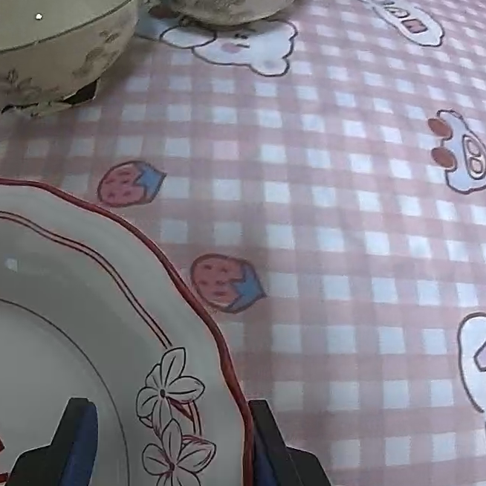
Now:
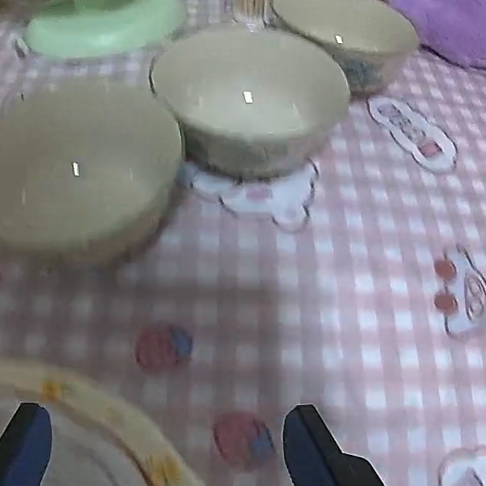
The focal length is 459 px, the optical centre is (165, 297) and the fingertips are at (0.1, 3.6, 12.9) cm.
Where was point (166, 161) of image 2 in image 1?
out of view
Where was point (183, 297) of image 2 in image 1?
[152, 132]
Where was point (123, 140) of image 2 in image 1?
out of view
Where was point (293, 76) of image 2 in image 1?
out of view
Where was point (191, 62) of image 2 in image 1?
out of view
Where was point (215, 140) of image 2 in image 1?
out of view
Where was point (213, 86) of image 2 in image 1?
out of view
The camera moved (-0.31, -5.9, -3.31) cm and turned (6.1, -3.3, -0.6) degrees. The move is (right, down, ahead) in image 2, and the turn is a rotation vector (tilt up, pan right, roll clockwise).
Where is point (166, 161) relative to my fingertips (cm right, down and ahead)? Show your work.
Same point in image 1: out of view, so can't triangulate
Depth by eye ≈ 23.0 cm
Right of the camera ≈ 0.0 cm
Down from the camera ≈ -7.0 cm
From the fingertips = (right, down, depth) − fingertips = (0.0, -7.0, 23.0) − (0.1, 3.6, 12.9) = (-0.1, -10.6, 10.1) cm
Between the fingers? no
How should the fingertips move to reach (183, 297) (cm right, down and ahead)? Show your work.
Same point in image 1: (152, 132)
Lens distortion: small
With the camera's turn undone = (152, 132) rotated by (-6.1, 3.3, 0.6) degrees = (180, 185)
Parallax in y = 185 − 297 = -112 px
Pixels from centre = 185 − 297 = -112 px
Depth = (focal length × move down − pixels from centre × move ahead) ÷ parallax = (459 × (-5.9) − (-112) × (-3.31)) ÷ (-112) = (-2708.1 − 370.72) ÷ (-112) = -3078.82 ÷ (-112) = 27.5 cm
Right of the camera = (x − centre x) × depth ÷ focal length = (183 − 165) × 27.5 ÷ 459 = 1.1 cm
Down from the camera = (y − centre y) × depth ÷ focal length = (297 − 297) × 27.5 ÷ 459 = 0.0 cm
From the fingertips = (right, down, depth) − fingertips = (1.1, 0.0, 27.5) − (0.1, 3.6, 12.9) = (1.0, -3.6, 14.6) cm
Between the fingers? no
